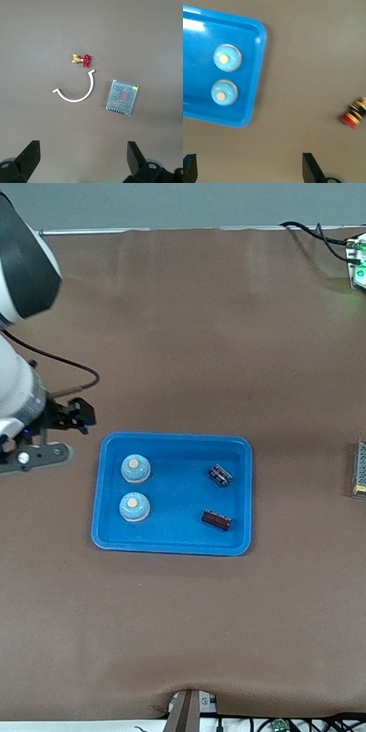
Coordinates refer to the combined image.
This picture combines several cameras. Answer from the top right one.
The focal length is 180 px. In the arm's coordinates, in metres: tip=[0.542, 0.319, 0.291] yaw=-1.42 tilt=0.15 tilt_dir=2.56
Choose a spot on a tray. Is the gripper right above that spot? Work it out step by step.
Tray: pixel (259, 63)
Where the gripper would land: (268, 88)
Offset right in the picture ≈ -0.018 m
Offset up in the picture ≈ 0.064 m
Picture right, in the arm's axes = (cos(yaw), sin(yaw)) = (cos(-1.42), sin(-1.42)) = (0.150, -0.989)
Picture up, in the arm's axes = (-sin(yaw), cos(yaw)) = (0.989, 0.150)
Move = offset right × picture right + offset up × picture up = -0.018 × (0.150, -0.989) + 0.064 × (0.989, 0.150) = (0.061, 0.027) m
Goal = tip + move = (0.542, 0.319) + (0.061, 0.027) = (0.603, 0.346) m
Length of the move = √(0.061² + 0.027²) = 0.067 m
Lined up (within 0.02 m)? 0.067 ≥ 0.02, so no
